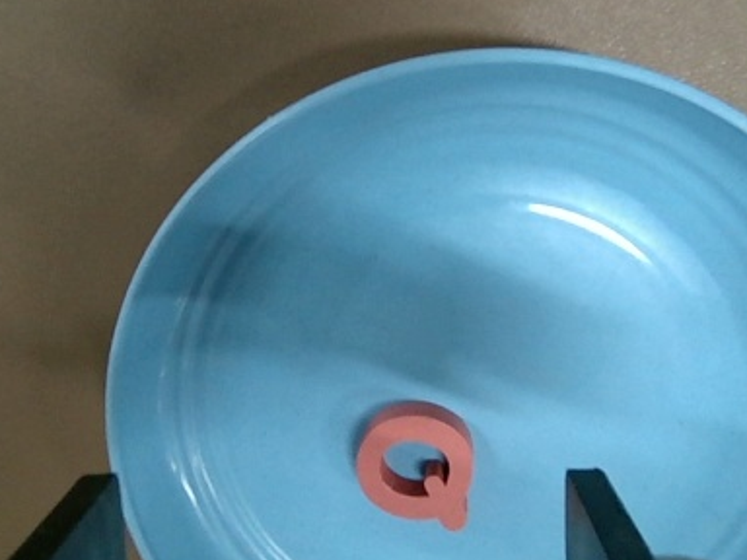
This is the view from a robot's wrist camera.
- the blue plate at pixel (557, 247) side relative to gripper (left/right): right
- jaw tips to the blue plate forward along the tool axis (mm): 37
